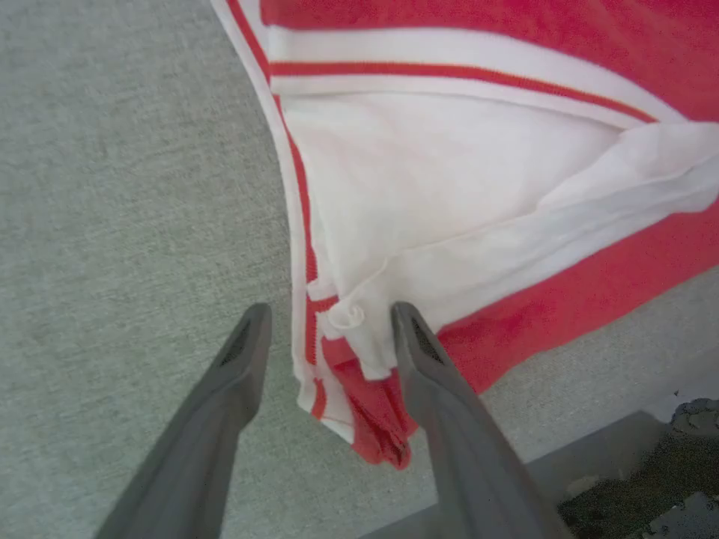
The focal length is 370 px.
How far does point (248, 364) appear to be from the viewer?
0.259 ft

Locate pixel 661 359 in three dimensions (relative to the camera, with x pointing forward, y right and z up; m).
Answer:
(0.152, 0.127, -0.038)

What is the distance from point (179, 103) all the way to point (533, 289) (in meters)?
0.134

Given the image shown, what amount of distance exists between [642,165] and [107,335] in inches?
7.26

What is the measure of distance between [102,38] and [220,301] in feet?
0.311

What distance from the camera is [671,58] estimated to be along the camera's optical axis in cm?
15.7

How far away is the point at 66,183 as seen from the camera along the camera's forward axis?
4.21 inches

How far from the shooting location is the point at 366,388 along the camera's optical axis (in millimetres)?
112

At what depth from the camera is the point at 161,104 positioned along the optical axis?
11.5 centimetres

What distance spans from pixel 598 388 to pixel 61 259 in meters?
0.195

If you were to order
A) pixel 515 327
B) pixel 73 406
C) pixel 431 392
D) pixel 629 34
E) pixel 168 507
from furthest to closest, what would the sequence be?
pixel 629 34, pixel 515 327, pixel 73 406, pixel 431 392, pixel 168 507

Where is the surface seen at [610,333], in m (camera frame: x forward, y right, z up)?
(0.146, 0.100, -0.026)

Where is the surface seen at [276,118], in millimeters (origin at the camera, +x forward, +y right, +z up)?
(120, -27, 49)

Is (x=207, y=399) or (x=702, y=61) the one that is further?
(x=702, y=61)

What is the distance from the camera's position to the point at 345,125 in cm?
12.1

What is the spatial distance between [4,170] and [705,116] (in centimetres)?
25.9

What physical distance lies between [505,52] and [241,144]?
99 millimetres

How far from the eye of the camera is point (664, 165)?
13.1cm

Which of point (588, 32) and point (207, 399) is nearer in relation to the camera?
point (207, 399)

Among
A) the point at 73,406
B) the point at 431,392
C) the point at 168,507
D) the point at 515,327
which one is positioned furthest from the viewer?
the point at 515,327

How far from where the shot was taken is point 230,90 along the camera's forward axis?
0.393 feet

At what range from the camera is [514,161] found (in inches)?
5.12

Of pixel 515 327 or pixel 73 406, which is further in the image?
pixel 515 327
